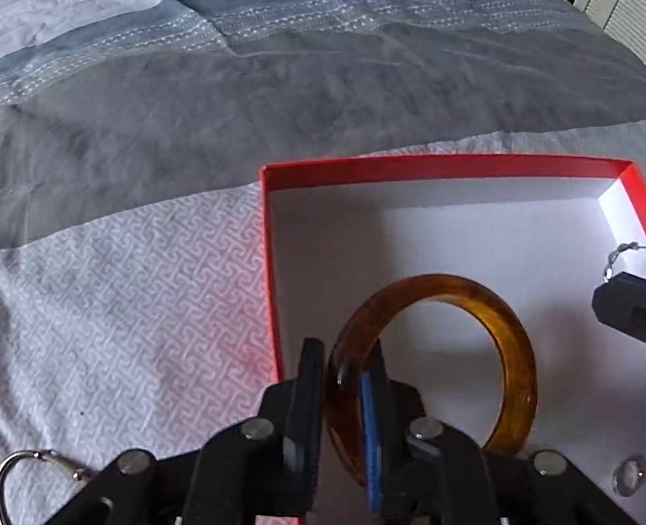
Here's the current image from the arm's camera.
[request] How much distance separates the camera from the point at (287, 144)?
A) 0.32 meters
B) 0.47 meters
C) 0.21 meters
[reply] C
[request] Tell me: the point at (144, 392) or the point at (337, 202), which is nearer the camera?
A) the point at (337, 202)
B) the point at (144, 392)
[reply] B
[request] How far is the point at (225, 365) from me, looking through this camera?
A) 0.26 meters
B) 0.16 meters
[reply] B
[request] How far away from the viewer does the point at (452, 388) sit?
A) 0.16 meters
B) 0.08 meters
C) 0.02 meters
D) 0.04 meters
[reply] A
